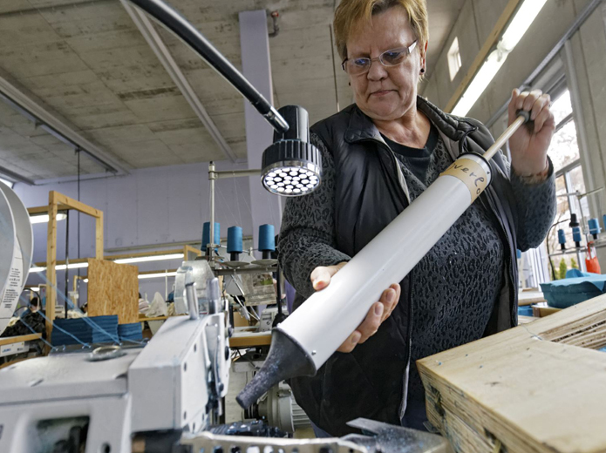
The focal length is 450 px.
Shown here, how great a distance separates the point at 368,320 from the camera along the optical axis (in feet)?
2.19

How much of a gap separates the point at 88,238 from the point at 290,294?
293 inches

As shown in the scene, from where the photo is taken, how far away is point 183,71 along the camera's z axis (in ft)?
19.4

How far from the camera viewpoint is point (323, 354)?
0.59 m

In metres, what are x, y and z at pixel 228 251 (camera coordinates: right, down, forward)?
(-0.44, 0.15, 2.65)

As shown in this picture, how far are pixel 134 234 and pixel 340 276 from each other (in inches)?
349

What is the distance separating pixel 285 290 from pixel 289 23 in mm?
3489

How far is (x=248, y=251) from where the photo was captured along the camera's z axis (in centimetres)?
294

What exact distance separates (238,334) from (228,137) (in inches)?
242

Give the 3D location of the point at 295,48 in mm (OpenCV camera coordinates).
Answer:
(-101, -2232, 5641)

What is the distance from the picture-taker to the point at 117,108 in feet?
21.8

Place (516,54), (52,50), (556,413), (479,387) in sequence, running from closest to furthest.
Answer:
(556,413) → (479,387) → (516,54) → (52,50)

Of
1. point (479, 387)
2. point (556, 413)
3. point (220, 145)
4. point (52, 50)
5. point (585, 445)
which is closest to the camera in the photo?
point (585, 445)

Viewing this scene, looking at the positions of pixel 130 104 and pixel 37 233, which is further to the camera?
pixel 37 233

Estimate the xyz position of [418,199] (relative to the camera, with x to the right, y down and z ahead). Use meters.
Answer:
(0.20, -0.05, 0.77)

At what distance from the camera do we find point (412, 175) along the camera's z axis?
993mm

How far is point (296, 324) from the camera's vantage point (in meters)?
0.58

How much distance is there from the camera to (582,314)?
2.21 ft

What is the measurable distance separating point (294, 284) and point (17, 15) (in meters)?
5.26

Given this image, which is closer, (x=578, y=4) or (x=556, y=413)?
(x=556, y=413)

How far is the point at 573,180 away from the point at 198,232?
20.9ft

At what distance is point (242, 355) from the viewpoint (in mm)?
2457

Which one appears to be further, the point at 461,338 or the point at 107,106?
the point at 107,106
